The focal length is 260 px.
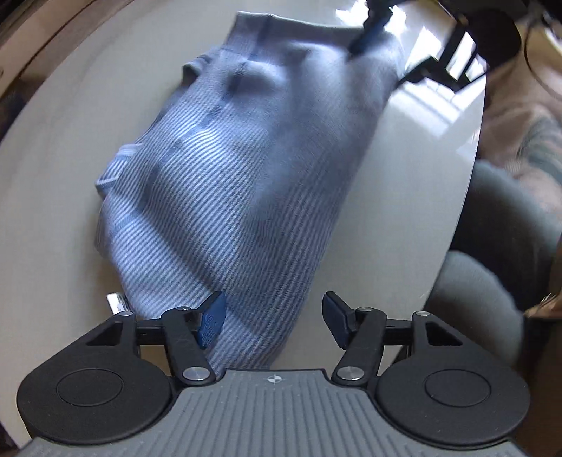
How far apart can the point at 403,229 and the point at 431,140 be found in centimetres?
9.9

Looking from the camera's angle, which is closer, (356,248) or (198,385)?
(198,385)

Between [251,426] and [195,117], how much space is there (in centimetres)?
19.9

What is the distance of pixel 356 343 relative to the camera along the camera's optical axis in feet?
0.24

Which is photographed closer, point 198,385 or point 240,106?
point 198,385

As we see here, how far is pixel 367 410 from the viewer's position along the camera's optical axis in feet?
0.16

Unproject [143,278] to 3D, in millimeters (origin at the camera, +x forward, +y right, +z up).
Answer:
(155, -84, -29)

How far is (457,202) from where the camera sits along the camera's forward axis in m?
0.19

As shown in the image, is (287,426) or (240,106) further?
(240,106)

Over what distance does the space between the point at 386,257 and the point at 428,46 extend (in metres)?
0.30

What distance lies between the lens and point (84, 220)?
0.666ft

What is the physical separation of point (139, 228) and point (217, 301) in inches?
3.39

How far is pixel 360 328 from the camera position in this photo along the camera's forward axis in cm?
8.3

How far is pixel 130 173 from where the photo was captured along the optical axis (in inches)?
6.82

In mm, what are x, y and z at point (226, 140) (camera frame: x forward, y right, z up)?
(176, -33, 67)

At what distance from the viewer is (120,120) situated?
22.4cm

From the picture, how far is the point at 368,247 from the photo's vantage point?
18.7cm
